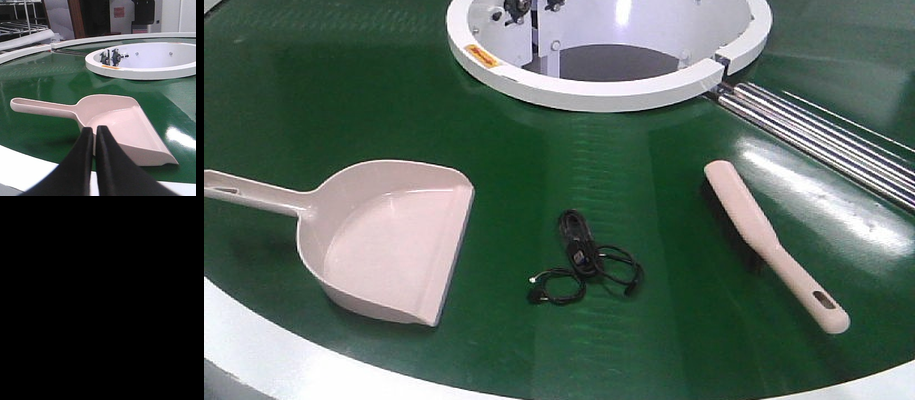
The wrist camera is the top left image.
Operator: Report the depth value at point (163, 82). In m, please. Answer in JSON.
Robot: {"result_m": 0.685}
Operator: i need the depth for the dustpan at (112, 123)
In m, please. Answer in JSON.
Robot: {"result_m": 0.456}
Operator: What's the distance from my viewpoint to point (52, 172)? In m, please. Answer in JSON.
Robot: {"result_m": 0.072}
